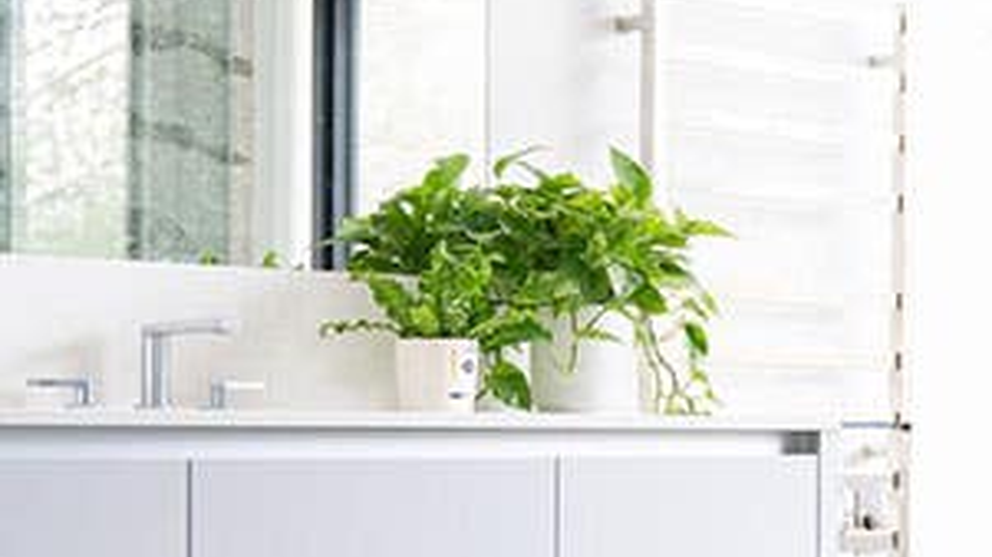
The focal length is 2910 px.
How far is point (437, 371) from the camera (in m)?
4.047
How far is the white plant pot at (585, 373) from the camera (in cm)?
434.0
